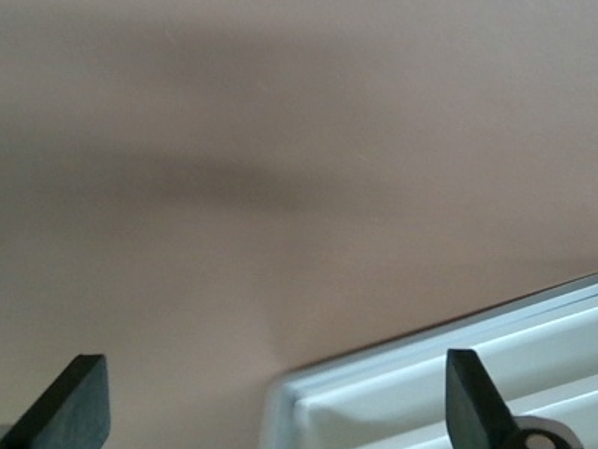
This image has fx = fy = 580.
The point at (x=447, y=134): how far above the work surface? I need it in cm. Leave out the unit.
0.0
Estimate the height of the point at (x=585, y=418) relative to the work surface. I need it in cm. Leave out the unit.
9.3
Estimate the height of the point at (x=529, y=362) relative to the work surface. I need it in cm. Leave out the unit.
2.7
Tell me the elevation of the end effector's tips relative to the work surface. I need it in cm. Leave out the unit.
21.8
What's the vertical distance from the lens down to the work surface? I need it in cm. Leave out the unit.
35.2
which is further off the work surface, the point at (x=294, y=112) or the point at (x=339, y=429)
point at (x=339, y=429)
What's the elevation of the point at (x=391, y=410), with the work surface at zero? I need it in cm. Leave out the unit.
2.5
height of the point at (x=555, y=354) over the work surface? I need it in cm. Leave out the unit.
2.8
